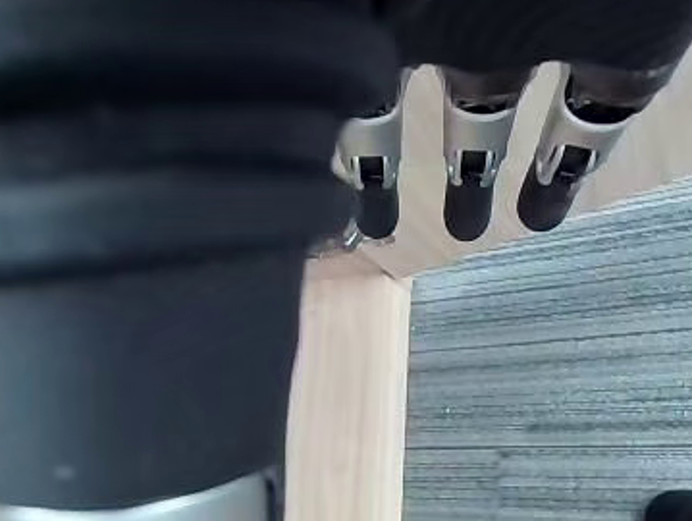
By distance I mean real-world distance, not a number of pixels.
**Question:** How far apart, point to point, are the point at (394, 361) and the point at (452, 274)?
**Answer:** 13.9 cm

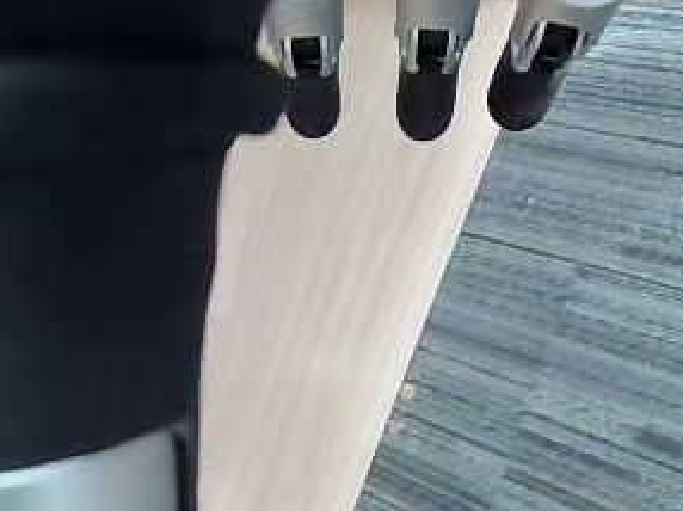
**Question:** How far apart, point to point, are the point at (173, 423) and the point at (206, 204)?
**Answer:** 2.0 cm

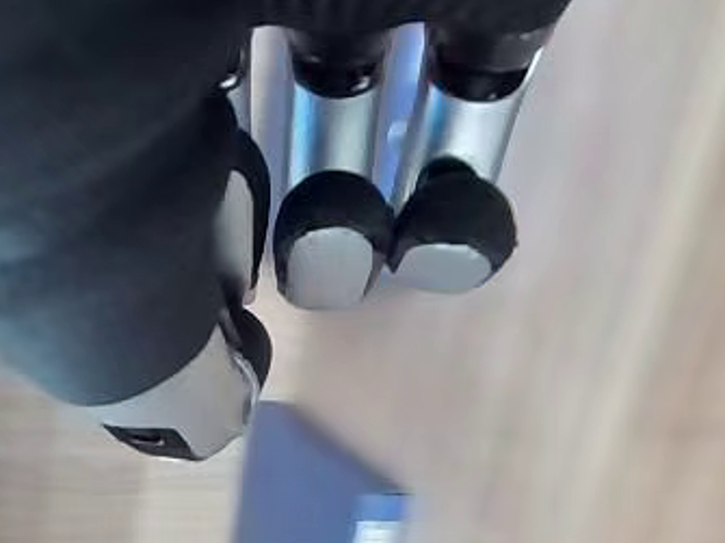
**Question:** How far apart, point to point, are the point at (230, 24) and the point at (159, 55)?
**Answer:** 0.9 cm

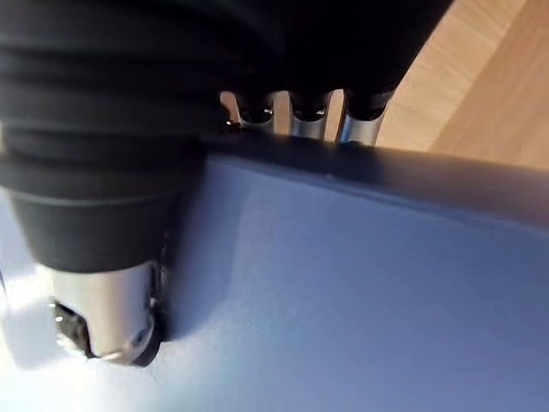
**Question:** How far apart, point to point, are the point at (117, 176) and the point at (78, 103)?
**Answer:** 1.6 cm

